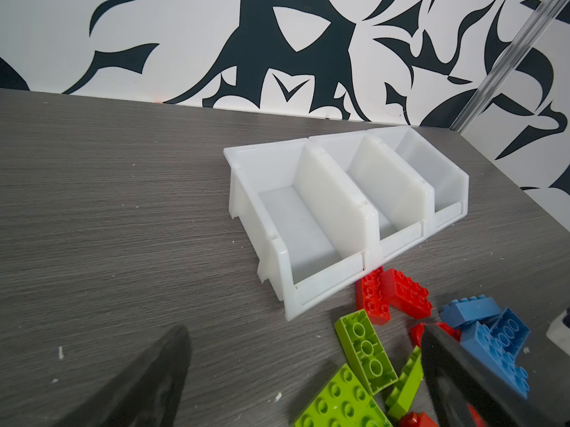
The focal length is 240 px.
**From the camera's view, does putting your hand on the right side of the long red lego at (404, 292) and pushing move the long red lego at (404, 292) toward the small blue brick at (508, 328)?**
no

**Because of the blue lego brick at (485, 347), which side of the frame is the risky lane, left or right?**
right

**Would the claim 'the long red lego at (404, 292) sits to the left of the small blue brick at (508, 328) from the camera's view' be accurate?**
yes

